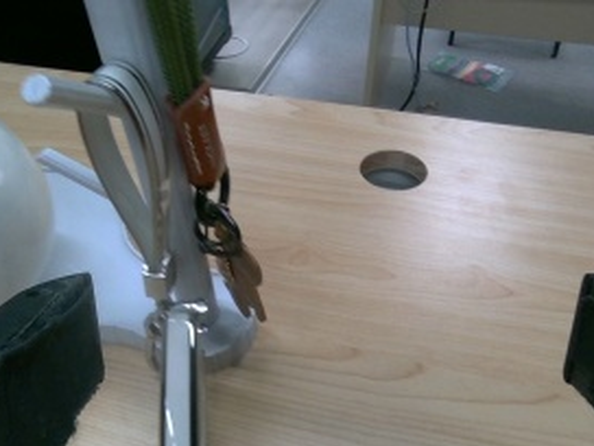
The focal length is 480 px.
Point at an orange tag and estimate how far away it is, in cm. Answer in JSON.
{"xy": [197, 136], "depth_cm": 16.2}
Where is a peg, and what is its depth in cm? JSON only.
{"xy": [66, 92], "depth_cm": 11.5}
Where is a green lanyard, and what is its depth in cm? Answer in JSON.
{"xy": [175, 42], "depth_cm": 14.0}
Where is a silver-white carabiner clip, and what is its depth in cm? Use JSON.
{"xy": [180, 412], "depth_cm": 18.0}
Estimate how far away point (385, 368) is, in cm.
24.0
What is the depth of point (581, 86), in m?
1.705
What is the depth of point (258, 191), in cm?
33.8
